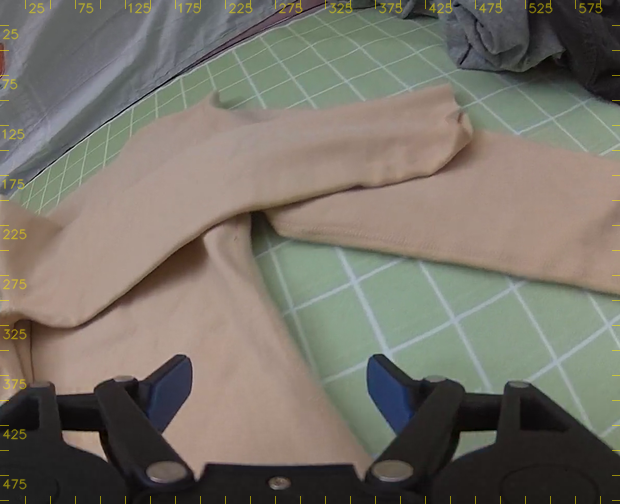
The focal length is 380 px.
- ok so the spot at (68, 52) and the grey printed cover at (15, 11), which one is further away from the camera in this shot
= spot at (68, 52)
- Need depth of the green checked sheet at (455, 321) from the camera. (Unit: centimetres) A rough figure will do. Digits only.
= 19
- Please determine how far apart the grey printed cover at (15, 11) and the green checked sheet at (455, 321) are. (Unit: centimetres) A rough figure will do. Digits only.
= 56
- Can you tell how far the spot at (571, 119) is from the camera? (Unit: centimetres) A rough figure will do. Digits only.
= 24
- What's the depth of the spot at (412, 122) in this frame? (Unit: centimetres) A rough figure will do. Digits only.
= 25
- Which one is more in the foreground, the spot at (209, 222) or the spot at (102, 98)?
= spot at (209, 222)
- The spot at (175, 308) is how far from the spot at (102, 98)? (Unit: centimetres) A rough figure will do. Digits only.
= 36
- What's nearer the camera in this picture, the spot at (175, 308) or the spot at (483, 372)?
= spot at (483, 372)
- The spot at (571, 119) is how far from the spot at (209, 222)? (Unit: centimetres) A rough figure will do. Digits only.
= 28
